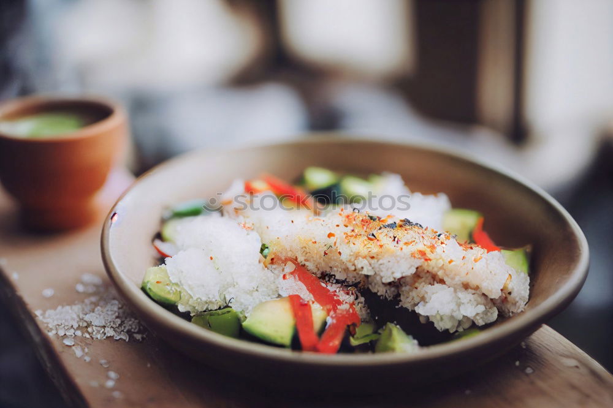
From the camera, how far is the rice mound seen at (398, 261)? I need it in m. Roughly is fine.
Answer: 0.34 meters.
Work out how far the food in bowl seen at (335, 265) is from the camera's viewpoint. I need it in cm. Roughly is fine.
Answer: 35 centimeters.
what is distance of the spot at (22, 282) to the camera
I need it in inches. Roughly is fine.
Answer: 16 inches.
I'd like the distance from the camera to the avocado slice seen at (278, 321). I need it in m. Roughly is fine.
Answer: 0.33 meters.
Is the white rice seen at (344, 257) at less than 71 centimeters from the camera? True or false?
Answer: True.
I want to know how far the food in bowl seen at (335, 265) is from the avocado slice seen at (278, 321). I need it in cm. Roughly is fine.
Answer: 4 centimeters.
